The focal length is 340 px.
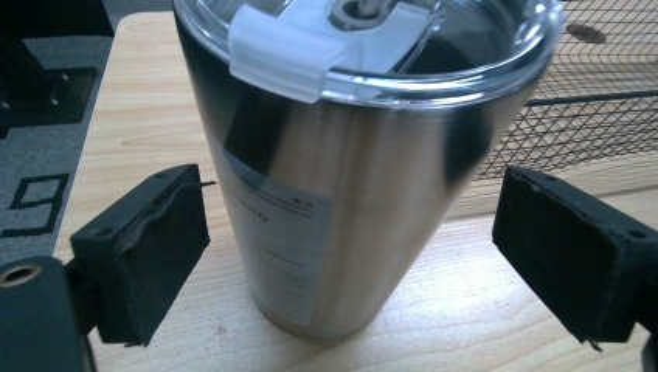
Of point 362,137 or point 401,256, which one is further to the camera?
point 401,256

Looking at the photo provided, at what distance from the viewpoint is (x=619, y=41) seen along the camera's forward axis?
1.373ft

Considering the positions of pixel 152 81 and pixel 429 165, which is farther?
pixel 152 81

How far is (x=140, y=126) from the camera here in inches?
10.52

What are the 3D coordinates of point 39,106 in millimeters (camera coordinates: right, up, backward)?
(-948, 263, -1094)

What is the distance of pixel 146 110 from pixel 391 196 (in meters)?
0.269

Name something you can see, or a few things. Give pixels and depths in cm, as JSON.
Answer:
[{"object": "tumbler", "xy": [342, 179], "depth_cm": 7.1}]

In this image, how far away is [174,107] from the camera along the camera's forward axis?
0.282m

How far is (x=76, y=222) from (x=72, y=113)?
3.729 feet

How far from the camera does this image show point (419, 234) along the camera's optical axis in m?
0.101

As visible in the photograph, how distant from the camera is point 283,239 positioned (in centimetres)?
9.6

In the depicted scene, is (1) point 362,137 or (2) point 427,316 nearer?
(1) point 362,137

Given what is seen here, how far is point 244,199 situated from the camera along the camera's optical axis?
3.59 inches

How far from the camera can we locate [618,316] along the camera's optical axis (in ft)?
0.212

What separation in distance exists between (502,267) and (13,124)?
139.8 cm

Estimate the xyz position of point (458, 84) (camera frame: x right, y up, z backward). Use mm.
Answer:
(22, 17, -57)

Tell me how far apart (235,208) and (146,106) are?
23.5 centimetres

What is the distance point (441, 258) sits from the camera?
21.8 cm
